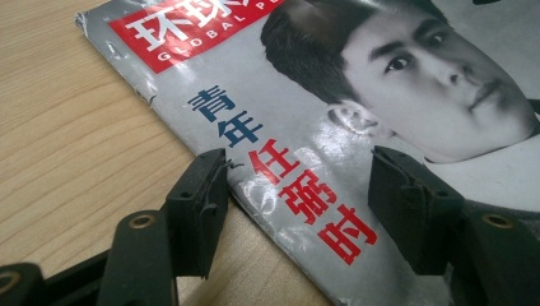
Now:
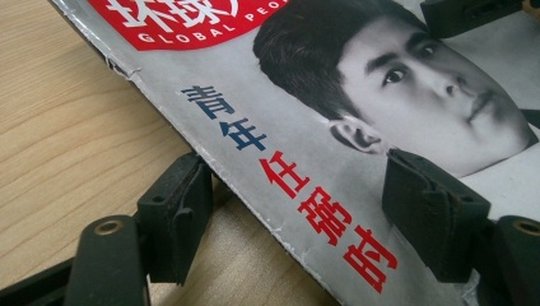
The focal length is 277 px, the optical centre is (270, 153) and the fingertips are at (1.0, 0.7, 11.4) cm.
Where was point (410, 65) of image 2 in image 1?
[416, 54]
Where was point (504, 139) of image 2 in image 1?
[507, 128]
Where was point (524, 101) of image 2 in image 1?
[533, 91]
